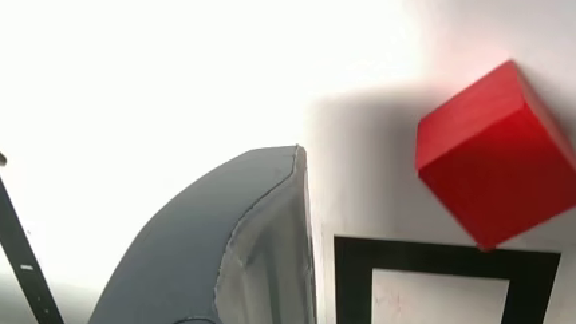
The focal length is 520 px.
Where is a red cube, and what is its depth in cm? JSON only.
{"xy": [494, 155], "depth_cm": 16.0}
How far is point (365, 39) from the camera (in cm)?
19.0
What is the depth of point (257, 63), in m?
0.204
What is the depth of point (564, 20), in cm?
17.3
